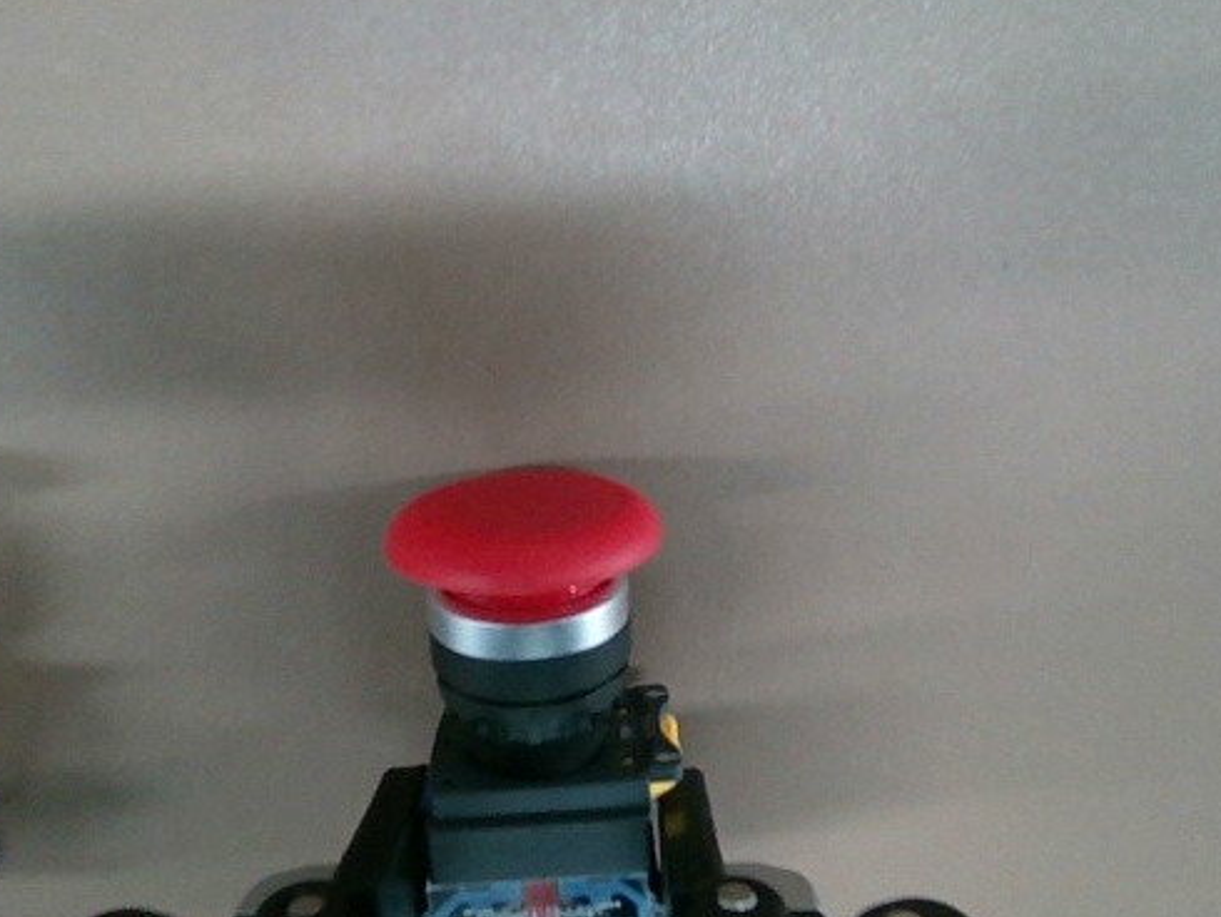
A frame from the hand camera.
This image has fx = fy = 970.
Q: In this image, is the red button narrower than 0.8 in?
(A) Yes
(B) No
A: (B) No
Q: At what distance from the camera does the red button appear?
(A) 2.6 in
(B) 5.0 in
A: (B) 5.0 in
